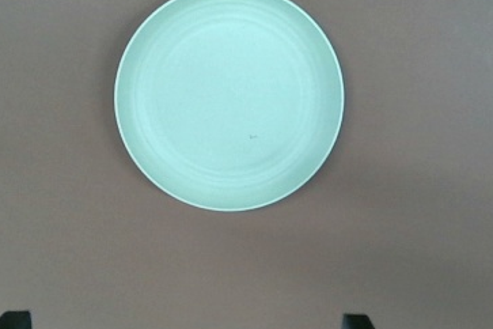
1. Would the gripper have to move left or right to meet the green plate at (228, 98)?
Looks like right.
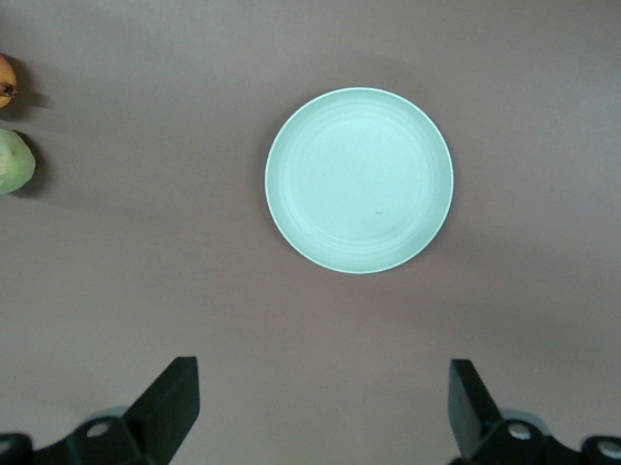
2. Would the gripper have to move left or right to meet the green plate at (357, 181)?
Looks like right.
